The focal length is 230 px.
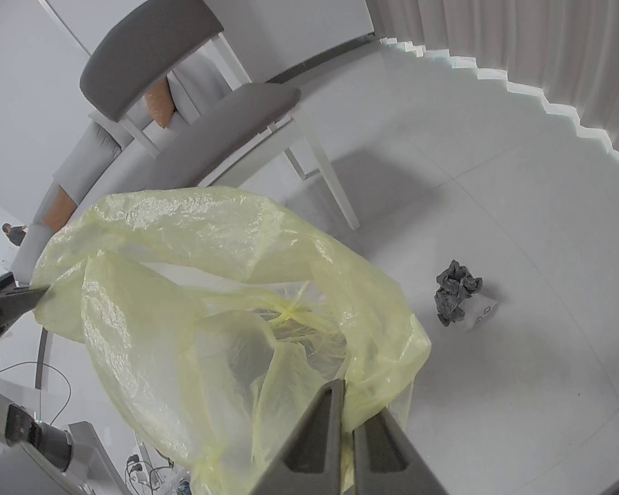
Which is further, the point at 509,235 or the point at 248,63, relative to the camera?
the point at 248,63

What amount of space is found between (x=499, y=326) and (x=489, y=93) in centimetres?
106.6

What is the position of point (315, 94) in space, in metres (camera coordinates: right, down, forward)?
(0.015, -1.004, 1.398)

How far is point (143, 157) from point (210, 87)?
55.1 centimetres

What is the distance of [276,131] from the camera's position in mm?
428

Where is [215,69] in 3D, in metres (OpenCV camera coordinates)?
(-0.555, -0.997, 1.120)

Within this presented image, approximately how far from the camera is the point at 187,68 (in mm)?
999

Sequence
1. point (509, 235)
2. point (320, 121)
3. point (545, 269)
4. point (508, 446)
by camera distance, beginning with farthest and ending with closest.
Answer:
point (320, 121), point (509, 235), point (545, 269), point (508, 446)

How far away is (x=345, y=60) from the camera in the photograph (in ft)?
5.247

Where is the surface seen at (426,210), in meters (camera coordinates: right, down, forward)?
(0.343, -0.113, 0.639)

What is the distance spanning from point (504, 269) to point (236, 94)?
817mm

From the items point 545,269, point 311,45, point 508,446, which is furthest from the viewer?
point 311,45

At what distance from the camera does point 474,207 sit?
1.879ft

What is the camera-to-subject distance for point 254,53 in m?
1.550

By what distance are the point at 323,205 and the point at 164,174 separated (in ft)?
1.705

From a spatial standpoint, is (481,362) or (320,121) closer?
(481,362)

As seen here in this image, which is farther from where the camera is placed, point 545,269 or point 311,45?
point 311,45

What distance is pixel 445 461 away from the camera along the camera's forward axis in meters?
0.322

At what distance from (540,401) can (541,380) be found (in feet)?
0.156

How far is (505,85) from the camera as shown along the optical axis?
772 millimetres

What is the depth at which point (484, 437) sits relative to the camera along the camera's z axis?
0.309 m

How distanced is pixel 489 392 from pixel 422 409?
154 millimetres

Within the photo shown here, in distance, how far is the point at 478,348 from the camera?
409mm
